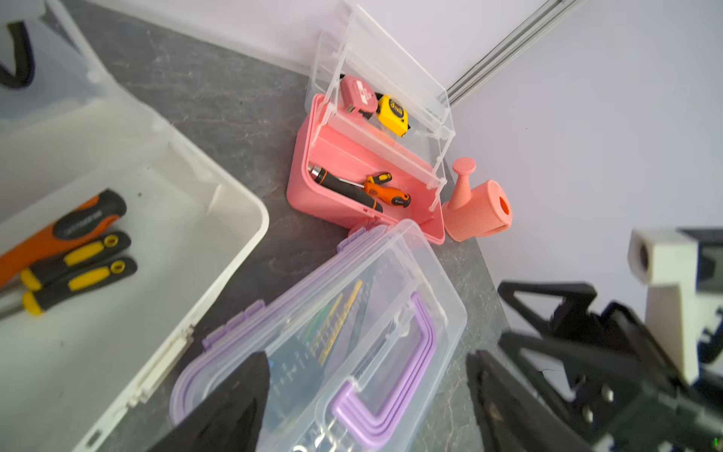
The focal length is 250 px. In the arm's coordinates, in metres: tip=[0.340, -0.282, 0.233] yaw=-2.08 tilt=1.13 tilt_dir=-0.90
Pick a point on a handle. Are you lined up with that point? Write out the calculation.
Handle: pixel (370, 427)
Spot straight below the gripper: (223, 373)
Error right in the image ≈ 0.079 m
Error up in the image ≈ -0.034 m
Image right, in the arm's axes = (cos(yaw), sin(yaw)) = (cos(-2.08), sin(-2.08)) = (-0.487, -0.873)
Image up, in the arm's axes = (-sin(yaw), cos(yaw)) = (0.873, -0.487)
Move = error right · image right + error up · image up = 0.079 · (-0.487, -0.873) + (-0.034) · (0.873, -0.487) = (-0.068, -0.052) m
Goal = tip + move = (0.340, -0.282) + (-0.068, -0.052) = (0.272, -0.334) m
Distance to move = √((-0.068)² + (-0.052)²) = 0.086 m
Lined up (within 0.02 m)? 0.086 ≥ 0.02, so no
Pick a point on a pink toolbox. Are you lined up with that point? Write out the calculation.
Pink toolbox: pixel (335, 153)
Spot straight below the gripper: (223, 373)
Error right in the image ≈ 0.099 m
Error up in the image ≈ 0.314 m
Image right, in the arm's axes = (cos(yaw), sin(yaw)) = (cos(-2.08), sin(-2.08)) = (-0.487, -0.873)
Image up, in the arm's axes = (-sin(yaw), cos(yaw)) = (0.873, -0.487)
Move = error right · image right + error up · image up = 0.099 · (-0.487, -0.873) + 0.314 · (0.873, -0.487) = (0.226, -0.239) m
Goal = tip + move = (0.340, -0.282) + (0.226, -0.239) = (0.566, -0.521) m
Distance to move = √(0.226² + (-0.239)²) = 0.329 m
Lined up (within 0.02 m)? 0.329 ≥ 0.02, so no
